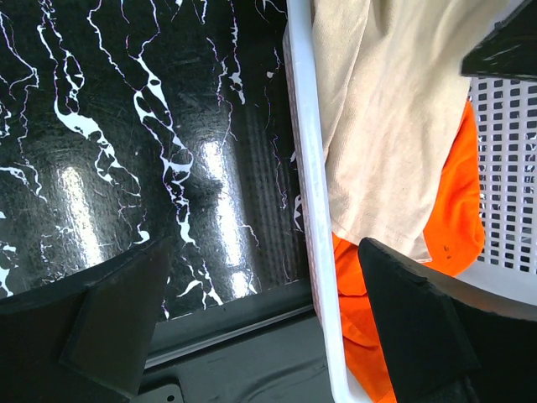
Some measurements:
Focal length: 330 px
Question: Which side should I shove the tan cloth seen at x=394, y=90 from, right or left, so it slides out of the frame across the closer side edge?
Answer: left

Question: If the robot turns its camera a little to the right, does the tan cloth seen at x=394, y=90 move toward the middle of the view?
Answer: yes

